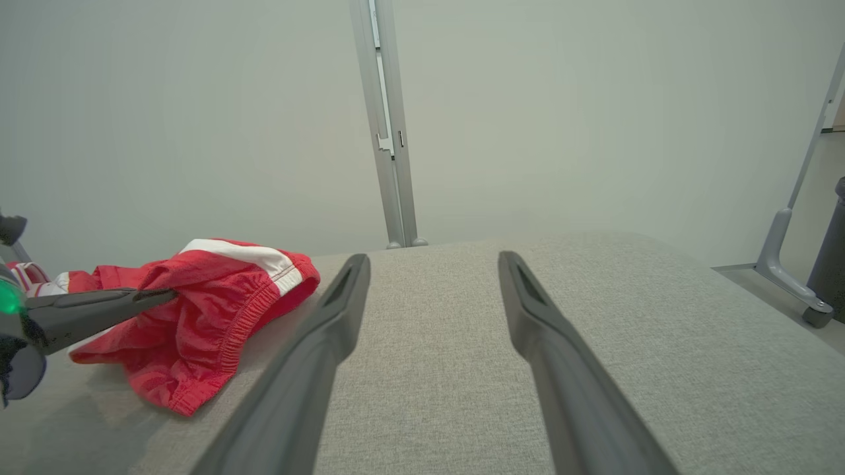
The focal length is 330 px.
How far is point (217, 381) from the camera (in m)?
0.26
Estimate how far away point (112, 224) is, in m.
0.77
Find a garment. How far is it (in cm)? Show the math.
Pixel: (241, 282)
Endpoints: (178, 253), (215, 394)
Apparent size = √((215 - 178)² + (394 - 253)²) = 146 px
Physical size ≈ 11.6 cm
Distance = focal length · physical size / apparent size = 330 · 11.6 / 146 = 26.2 cm
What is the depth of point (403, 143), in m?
0.72
